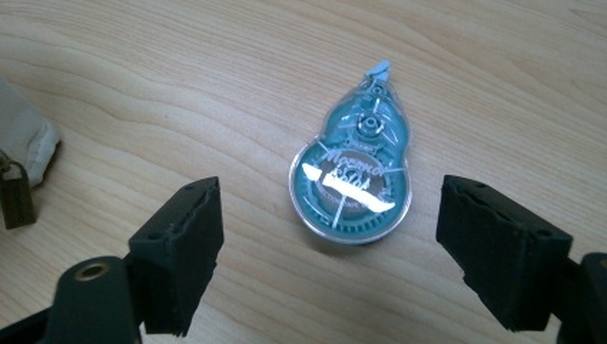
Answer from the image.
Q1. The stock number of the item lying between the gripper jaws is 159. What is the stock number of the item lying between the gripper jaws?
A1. 159

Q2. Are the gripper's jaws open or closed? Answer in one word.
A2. Open

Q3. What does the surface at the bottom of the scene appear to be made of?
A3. Light wood or wood-look laminate

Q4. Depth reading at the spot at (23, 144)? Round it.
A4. 14 centimetres

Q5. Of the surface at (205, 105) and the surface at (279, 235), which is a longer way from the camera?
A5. The surface at (205, 105)

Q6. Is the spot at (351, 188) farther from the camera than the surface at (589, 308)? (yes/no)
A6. Yes

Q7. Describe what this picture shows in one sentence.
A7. A teal see-through correction tape dispenser lies on a light wood-grain surface between two black gripper jaws, with part of a pale object at the left edge.

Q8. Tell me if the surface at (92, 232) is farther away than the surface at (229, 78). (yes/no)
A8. No

